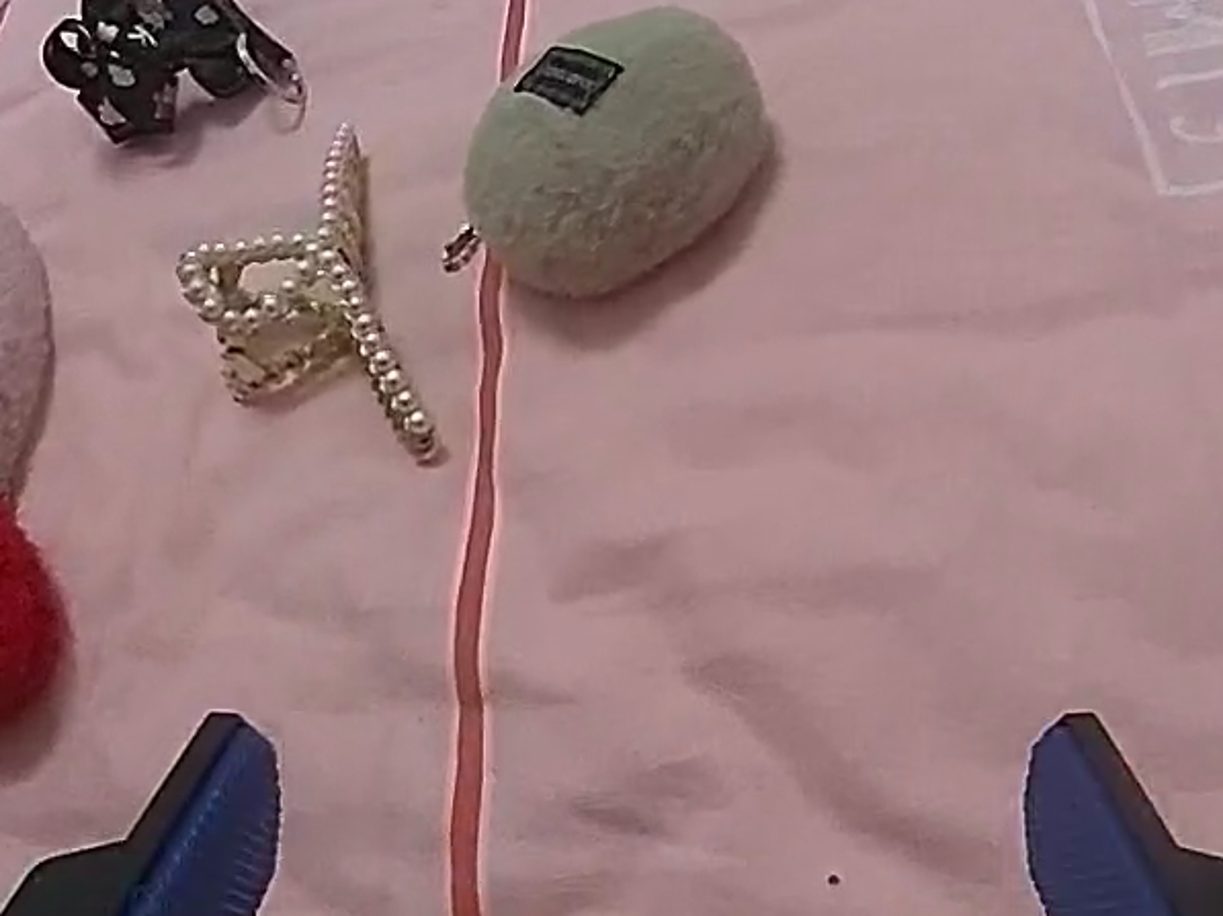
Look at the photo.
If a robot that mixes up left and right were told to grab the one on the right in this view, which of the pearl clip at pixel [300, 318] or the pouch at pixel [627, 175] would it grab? the pearl clip
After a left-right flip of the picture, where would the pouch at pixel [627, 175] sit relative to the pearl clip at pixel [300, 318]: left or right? left
